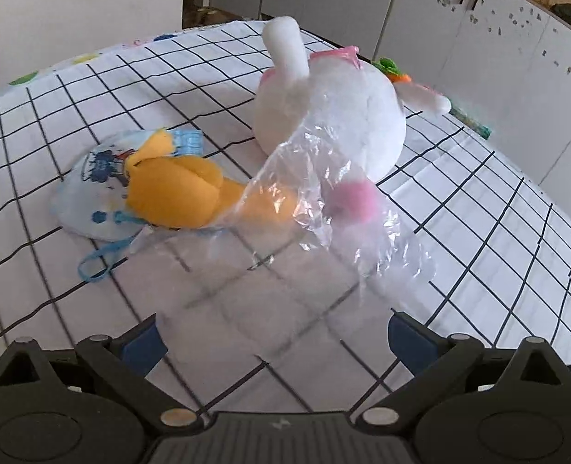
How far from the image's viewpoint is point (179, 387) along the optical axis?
146mm

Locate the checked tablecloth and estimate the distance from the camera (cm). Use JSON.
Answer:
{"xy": [53, 295], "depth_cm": 15.9}

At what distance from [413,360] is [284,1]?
255.0cm

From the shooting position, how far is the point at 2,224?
0.18m

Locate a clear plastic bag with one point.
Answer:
(320, 221)

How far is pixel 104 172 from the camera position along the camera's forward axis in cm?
20.9

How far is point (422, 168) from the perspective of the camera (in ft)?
0.95

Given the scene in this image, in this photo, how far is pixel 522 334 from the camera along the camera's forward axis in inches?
7.71

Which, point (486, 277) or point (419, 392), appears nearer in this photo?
point (419, 392)

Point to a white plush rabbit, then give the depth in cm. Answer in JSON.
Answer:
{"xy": [344, 111], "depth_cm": 19.3}

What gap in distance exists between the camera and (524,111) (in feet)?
4.60

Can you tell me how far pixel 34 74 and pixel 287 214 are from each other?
0.36 metres

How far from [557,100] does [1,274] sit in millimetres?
2017

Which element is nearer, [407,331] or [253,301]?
[407,331]

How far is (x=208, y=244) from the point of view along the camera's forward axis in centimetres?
19.9

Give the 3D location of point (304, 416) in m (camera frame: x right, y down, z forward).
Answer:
(0.004, 0.036, 0.060)

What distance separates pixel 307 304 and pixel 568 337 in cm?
22.4

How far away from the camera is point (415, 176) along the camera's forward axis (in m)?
0.28

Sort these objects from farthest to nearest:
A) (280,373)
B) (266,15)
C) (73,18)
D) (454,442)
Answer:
(266,15)
(73,18)
(280,373)
(454,442)

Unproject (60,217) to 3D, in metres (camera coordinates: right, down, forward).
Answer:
(-0.142, -0.010, 0.185)

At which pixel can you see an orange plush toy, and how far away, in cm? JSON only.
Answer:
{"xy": [178, 191], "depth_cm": 18.0}

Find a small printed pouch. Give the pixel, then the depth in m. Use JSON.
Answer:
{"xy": [91, 193], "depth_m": 0.198}
